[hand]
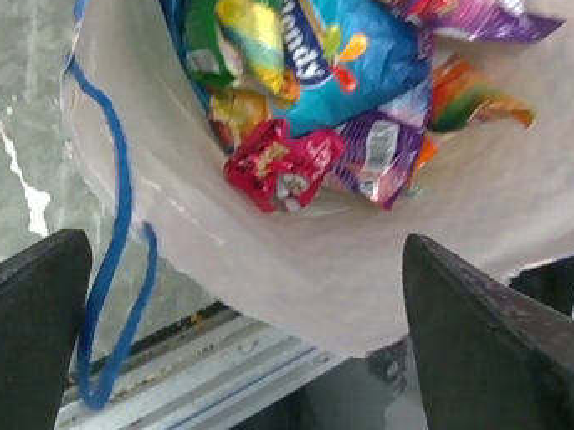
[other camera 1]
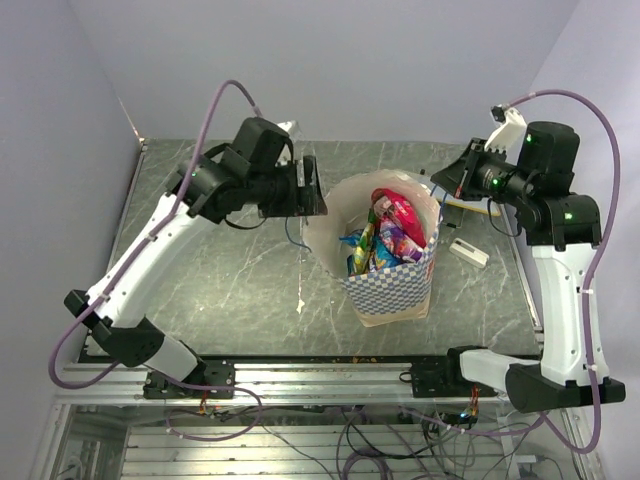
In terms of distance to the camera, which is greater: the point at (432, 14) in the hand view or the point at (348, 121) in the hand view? The point at (348, 121) in the hand view.
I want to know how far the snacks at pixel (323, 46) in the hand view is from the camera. 0.380 m.
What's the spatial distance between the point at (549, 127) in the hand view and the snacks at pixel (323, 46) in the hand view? 0.137 m.
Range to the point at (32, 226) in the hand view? 0.447 m.
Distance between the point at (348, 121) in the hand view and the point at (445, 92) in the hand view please 0.064 m.
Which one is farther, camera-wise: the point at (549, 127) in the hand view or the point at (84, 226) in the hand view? The point at (84, 226) in the hand view.
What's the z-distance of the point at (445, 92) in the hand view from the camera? 0.413 m.
